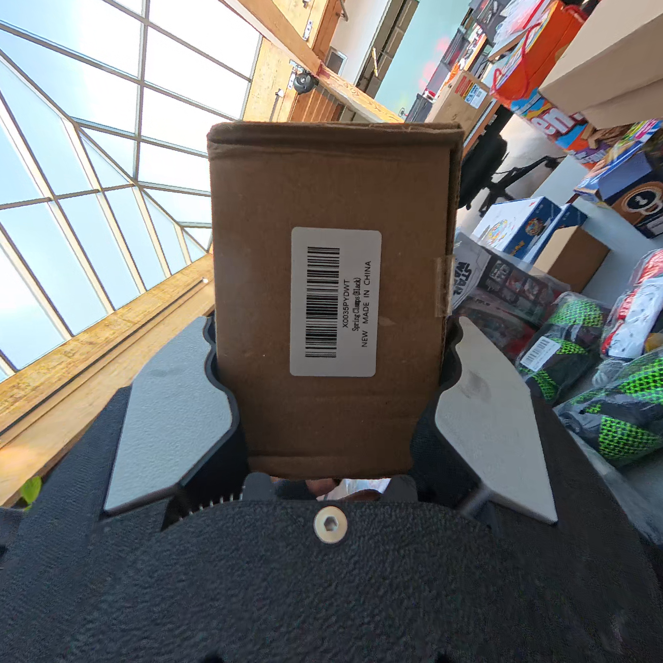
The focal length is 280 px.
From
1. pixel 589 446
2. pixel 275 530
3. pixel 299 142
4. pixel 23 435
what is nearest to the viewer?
pixel 275 530

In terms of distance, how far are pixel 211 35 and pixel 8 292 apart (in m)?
5.287

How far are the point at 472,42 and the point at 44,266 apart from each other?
6.443m

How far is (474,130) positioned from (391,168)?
2041 millimetres

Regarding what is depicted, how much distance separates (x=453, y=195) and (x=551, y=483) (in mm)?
86

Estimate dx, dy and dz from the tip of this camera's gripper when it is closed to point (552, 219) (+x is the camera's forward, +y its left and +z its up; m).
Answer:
(0.404, -0.436, 0.211)

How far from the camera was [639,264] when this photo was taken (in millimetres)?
363

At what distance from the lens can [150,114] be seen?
4.962 m

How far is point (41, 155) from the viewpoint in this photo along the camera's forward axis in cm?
402.6

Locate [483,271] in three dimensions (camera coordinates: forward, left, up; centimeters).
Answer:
(43.1, -23.6, 9.3)

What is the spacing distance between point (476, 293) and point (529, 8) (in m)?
2.043

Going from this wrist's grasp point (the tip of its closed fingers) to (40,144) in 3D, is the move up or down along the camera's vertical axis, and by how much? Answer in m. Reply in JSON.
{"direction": "up", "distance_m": 2.694}

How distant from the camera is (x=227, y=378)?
0.345 feet

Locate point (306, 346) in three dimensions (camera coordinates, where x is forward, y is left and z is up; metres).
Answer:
(0.103, 0.009, -0.006)

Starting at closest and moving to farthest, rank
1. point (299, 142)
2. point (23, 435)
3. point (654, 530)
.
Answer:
point (299, 142), point (654, 530), point (23, 435)

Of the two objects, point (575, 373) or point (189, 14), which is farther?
point (189, 14)

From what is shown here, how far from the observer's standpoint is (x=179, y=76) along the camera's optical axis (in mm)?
4893

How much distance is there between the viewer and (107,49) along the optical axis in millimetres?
4115

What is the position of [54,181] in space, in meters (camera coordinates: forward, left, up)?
(4.220, 4.199, 2.282)

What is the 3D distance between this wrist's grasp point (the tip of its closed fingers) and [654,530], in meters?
0.346

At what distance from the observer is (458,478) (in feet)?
0.207

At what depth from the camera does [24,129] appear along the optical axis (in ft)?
12.533

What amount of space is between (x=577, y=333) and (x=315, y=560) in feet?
1.603

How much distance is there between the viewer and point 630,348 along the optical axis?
0.325 m

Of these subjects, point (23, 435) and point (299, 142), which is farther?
point (23, 435)

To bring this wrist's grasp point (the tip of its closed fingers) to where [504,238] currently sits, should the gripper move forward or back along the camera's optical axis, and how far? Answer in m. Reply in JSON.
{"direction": "forward", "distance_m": 0.440}
